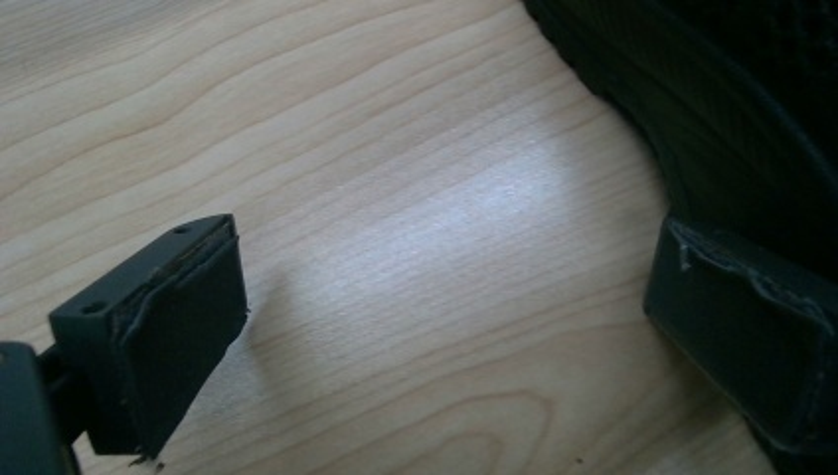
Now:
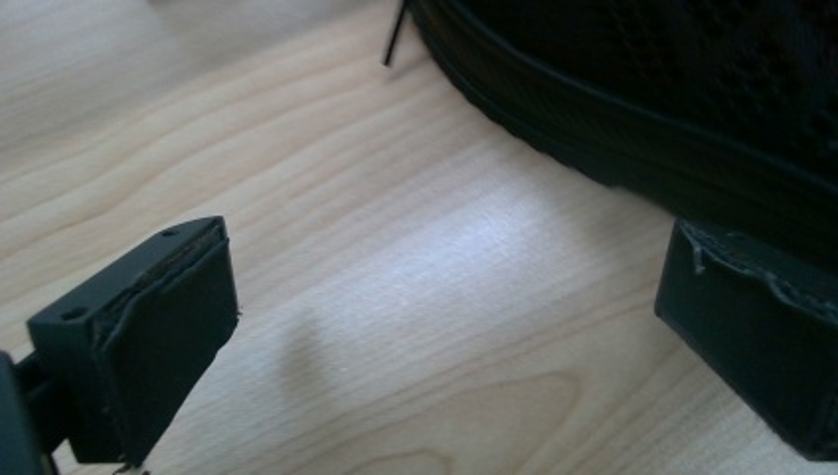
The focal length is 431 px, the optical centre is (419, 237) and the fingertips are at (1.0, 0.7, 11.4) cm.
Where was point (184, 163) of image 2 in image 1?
[246, 74]
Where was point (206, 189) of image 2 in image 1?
[272, 103]
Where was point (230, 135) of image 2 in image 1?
[295, 46]
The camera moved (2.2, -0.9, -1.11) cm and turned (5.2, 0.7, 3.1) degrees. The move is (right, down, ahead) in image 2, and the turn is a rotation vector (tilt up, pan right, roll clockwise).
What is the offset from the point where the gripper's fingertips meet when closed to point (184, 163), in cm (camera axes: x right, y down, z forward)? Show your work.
Same point in image 1: (246, 74)
Lens distortion: small
Without the rotation = (246, 74) rotated by (-5.2, -0.7, -3.1) degrees = (238, 126)
Disparity in x = 238 - 184 = 54 px
Pixels from centre = 238 - 419 = -181 px
Depth = (focal length · move right - pixels from centre · move ahead) / disparity = (431 · 2.2 - (-181) · (-1.11)) / 54 = (948.2 - 200.91) / 54 = 747.29 / 54 = 13.8 cm
Right of the camera = (x - centre x) · depth / focal length = (184 - 419) · 13.8 / 431 = -7.5 cm
Down from the camera = (y - centre y) · depth / focal length = (163 - 237) · 13.8 / 431 = -2.4 cm
Offset = (right, down, depth) - fingertips = (-7.5, -2.4, 13.8) - (1.0, 0.7, 11.4) = (-8.5, -3.1, 2.4) cm
Between the fingers? no
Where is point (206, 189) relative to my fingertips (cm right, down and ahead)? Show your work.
Same point in image 1: (272, 103)
Lens distortion: small
Without the rotation = (272, 103) rotated by (-5.2, -0.7, -3.1) degrees = (264, 152)
Disparity in x = 264 - 206 = 58 px
Pixels from centre = 264 - 419 = -155 px
Depth = (focal length · move right - pixels from centre · move ahead) / disparity = (431 · 2.2 - (-155) · (-1.11)) / 58 = (948.2 - 172.05) / 58 = 776.15 / 58 = 13.4 cm
Right of the camera = (x - centre x) · depth / focal length = (206 - 419) · 13.4 / 431 = -6.6 cm
Down from the camera = (y - centre y) · depth / focal length = (189 - 237) · 13.4 / 431 = -1.5 cm
Offset = (right, down, depth) - fingertips = (-6.6, -1.5, 13.4) - (1.0, 0.7, 11.4) = (-7.6, -2.2, 2.0) cm
Between the fingers? no
